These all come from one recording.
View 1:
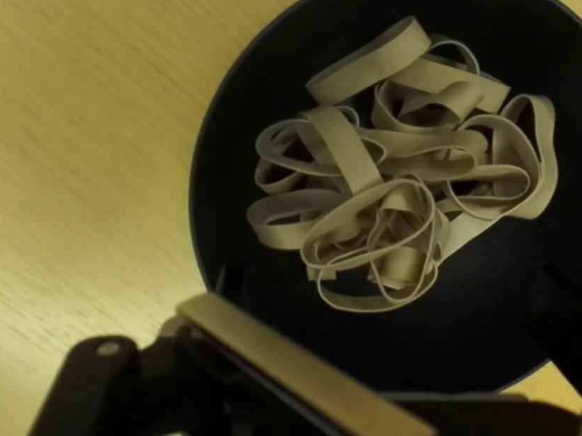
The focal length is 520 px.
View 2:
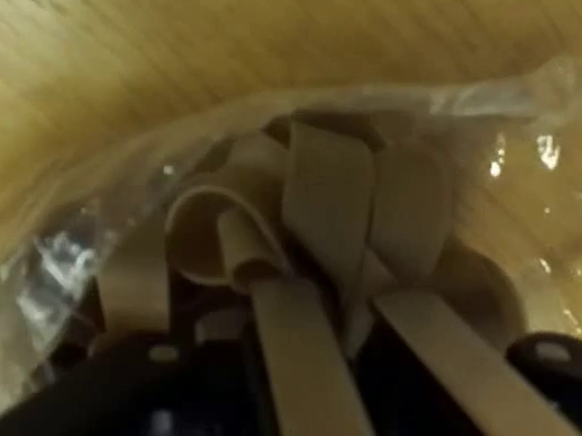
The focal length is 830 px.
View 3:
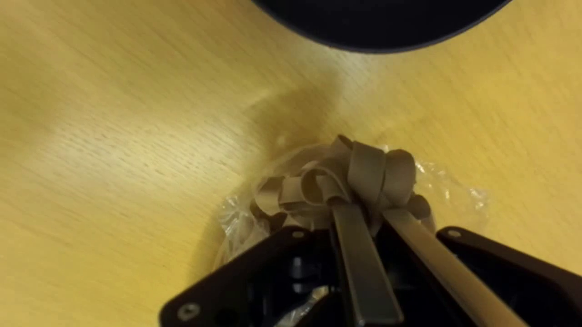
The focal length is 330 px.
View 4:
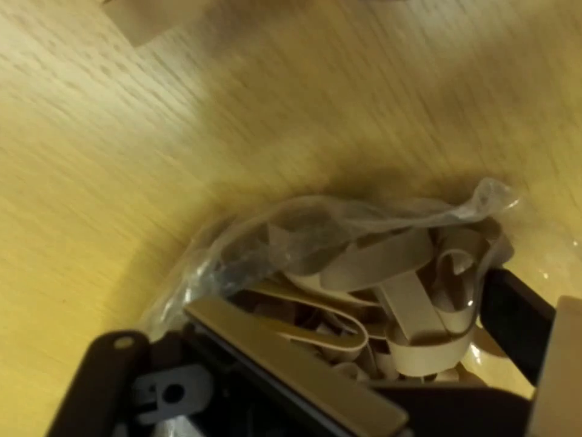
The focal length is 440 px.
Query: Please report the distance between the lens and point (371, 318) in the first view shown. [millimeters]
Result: 244 mm
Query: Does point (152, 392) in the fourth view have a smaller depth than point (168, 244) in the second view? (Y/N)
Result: Y
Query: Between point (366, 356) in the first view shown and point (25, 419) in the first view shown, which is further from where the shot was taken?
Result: Point (25, 419) in the first view shown
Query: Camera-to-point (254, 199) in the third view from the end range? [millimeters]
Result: 149 mm
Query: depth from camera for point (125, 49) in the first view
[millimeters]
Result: 227 mm
